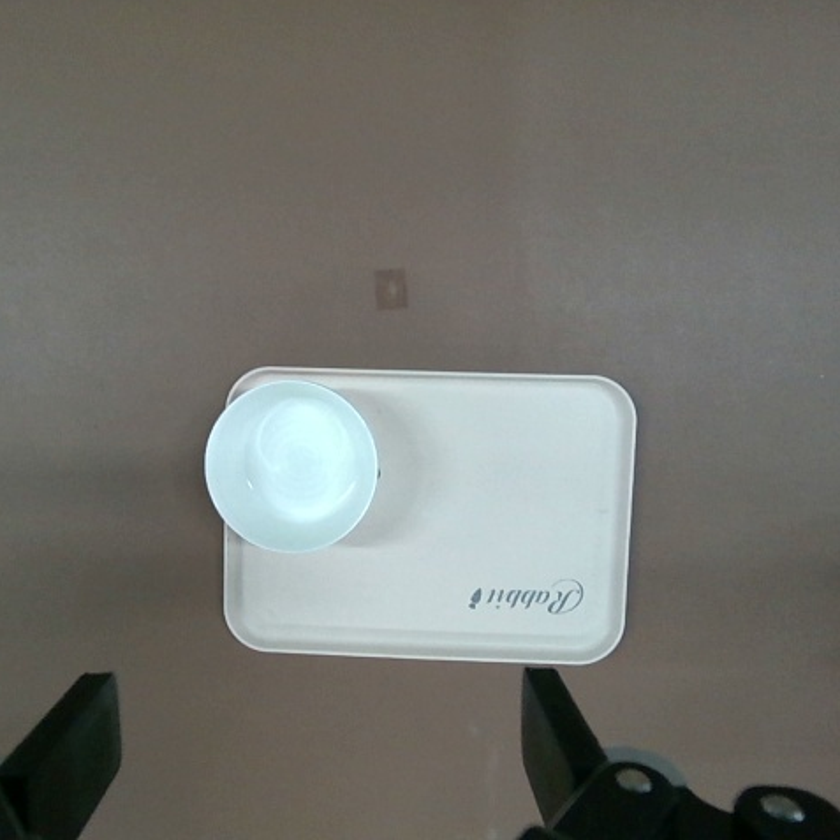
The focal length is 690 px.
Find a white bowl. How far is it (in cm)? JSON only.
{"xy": [291, 465], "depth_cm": 50.6}
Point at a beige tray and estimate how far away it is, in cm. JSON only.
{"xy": [502, 523], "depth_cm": 51.9}
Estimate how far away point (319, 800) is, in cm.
54.2
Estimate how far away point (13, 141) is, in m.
0.514
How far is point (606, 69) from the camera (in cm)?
49.2
